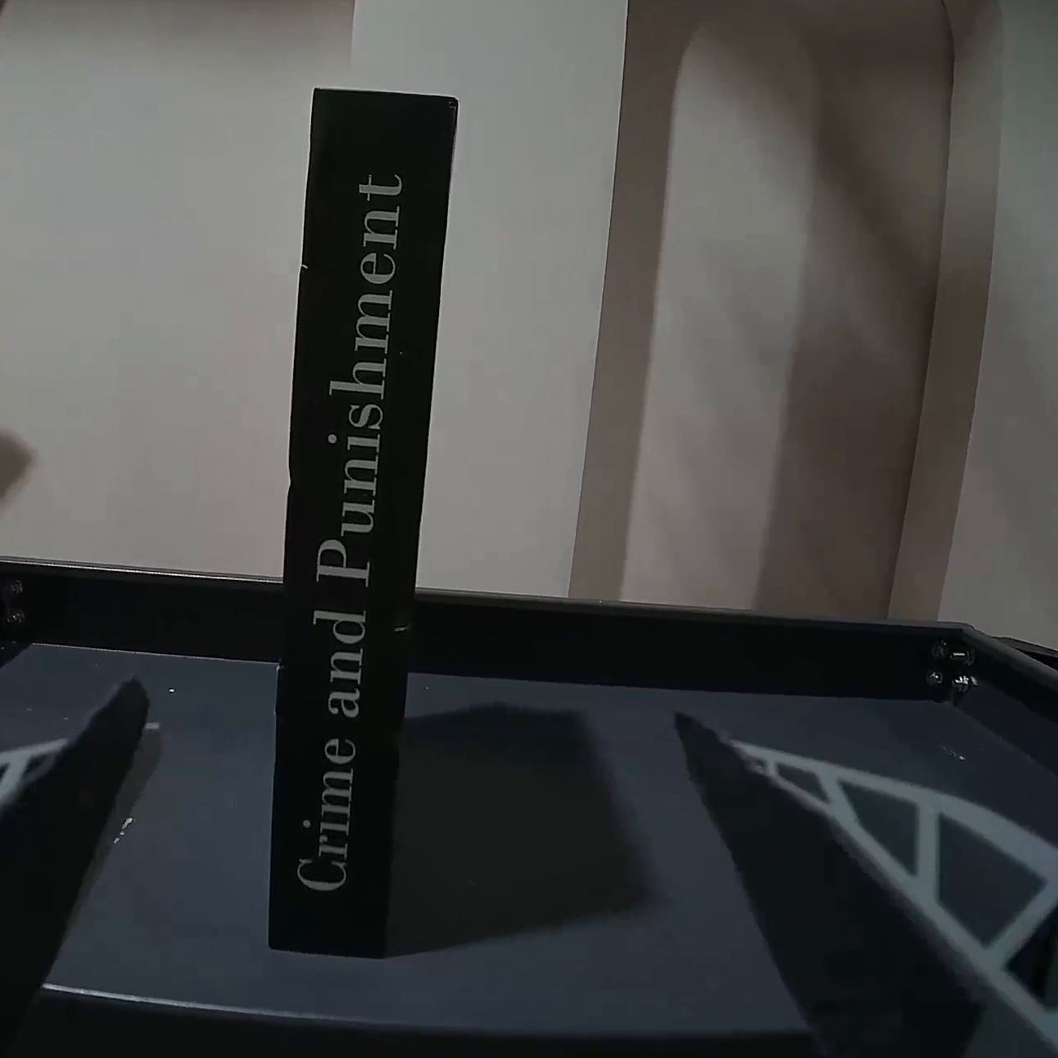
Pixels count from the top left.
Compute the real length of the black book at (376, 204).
26.6cm

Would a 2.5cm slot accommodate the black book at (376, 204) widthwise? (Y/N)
N

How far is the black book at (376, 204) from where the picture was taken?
21.3cm

